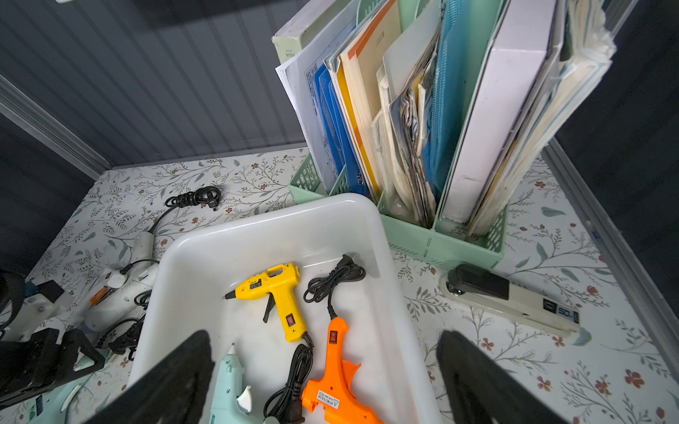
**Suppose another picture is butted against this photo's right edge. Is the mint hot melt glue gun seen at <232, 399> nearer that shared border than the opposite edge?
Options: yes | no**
no

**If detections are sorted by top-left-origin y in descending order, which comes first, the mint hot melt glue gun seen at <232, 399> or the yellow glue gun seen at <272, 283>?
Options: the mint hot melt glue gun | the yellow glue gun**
the mint hot melt glue gun

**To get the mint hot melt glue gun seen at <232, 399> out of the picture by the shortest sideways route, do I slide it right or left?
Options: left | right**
left

